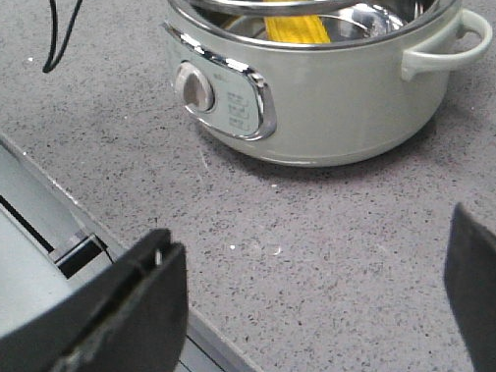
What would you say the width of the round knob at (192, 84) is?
approximately 3.7 cm

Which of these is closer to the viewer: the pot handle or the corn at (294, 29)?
the pot handle

